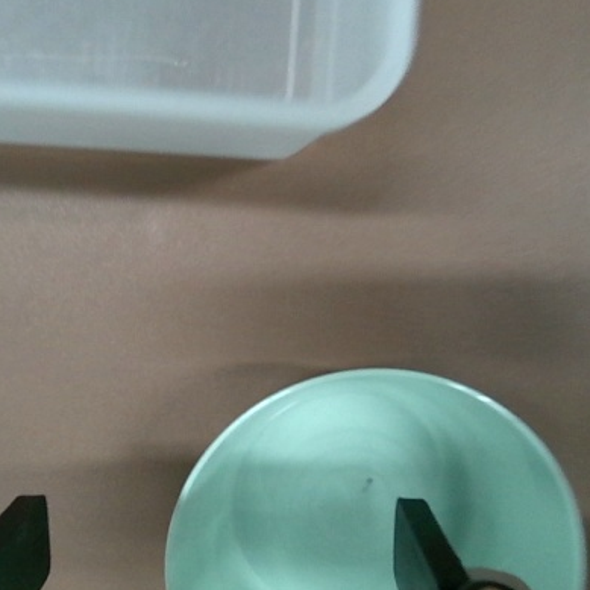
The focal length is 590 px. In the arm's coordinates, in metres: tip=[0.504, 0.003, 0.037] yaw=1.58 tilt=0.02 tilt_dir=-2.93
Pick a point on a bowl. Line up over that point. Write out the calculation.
Bowl: at (375, 517)
Spot straight below the gripper: (229, 480)
Error right in the image ≈ 0.052 m
Error up in the image ≈ -0.016 m
Image right, in the arm's axes = (cos(yaw), sin(yaw)) = (cos(1.58), sin(1.58)) = (-0.009, 1.000)
Image up, in the arm's axes = (-sin(yaw), cos(yaw)) = (-1.000, -0.009)
Move = error right * image right + error up * image up = 0.052 * (-0.009, 1.000) + (-0.016) * (-1.000, -0.009) = (0.016, 0.052) m
Goal = tip + move = (0.504, 0.003) + (0.016, 0.052) = (0.520, 0.055) m
Length of the move = sqrt(0.016^2 + 0.052^2) = 0.054 m
Lined up before the move (within 0.02 m)? 0.054 >= 0.02, so no
